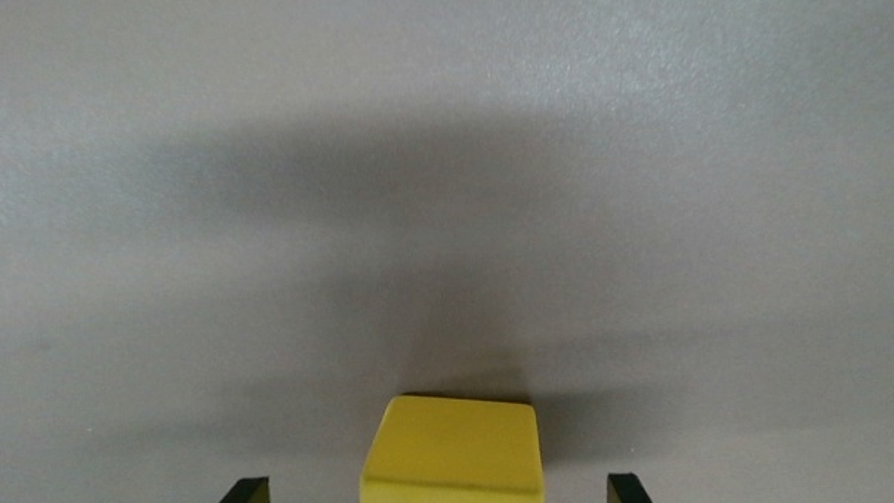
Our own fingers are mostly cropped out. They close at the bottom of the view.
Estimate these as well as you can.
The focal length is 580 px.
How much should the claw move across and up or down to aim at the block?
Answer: 0.4cm right and 0.7cm up
